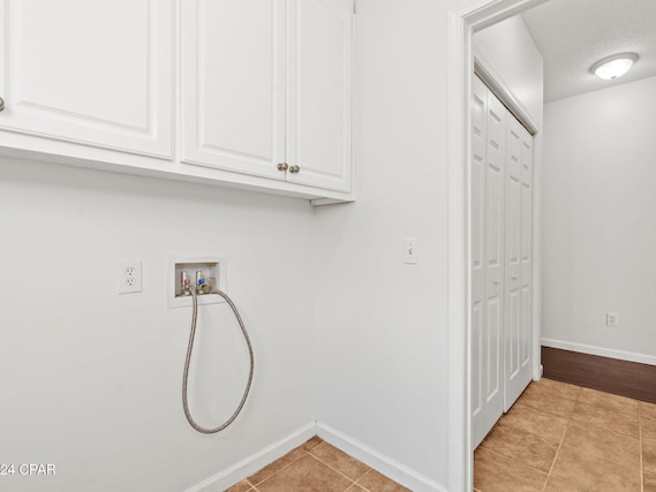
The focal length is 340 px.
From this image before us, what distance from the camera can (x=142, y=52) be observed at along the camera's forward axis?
104 cm

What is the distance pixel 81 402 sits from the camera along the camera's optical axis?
117cm

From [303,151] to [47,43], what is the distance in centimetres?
84

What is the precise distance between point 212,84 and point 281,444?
165 centimetres

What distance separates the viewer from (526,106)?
2335 mm

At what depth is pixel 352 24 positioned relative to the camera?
169cm

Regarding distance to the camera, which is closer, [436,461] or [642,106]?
[436,461]

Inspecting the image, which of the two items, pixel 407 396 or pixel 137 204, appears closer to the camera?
pixel 137 204

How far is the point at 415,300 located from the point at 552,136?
308cm

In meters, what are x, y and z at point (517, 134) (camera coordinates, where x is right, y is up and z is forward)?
(1.29, 0.76, 2.29)

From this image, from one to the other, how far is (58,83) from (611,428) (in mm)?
2972

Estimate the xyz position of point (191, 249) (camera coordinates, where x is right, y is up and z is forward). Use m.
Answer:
(-0.55, -0.01, 1.41)

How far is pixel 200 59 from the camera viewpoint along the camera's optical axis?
3.79 ft

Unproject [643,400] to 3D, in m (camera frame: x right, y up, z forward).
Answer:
(2.19, -1.07, 2.28)

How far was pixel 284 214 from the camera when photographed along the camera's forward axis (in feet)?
5.72

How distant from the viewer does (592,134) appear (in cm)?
321

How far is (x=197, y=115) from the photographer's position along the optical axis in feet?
3.80

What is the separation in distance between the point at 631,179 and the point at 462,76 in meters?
2.79

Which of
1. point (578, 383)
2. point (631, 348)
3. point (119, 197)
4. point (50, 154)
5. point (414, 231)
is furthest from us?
point (631, 348)

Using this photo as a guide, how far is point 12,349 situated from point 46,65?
81 centimetres

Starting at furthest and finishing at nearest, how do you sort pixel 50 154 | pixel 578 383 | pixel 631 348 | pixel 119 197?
pixel 631 348, pixel 578 383, pixel 119 197, pixel 50 154

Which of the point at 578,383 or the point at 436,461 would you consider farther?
the point at 578,383

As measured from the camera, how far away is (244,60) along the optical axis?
4.17 feet
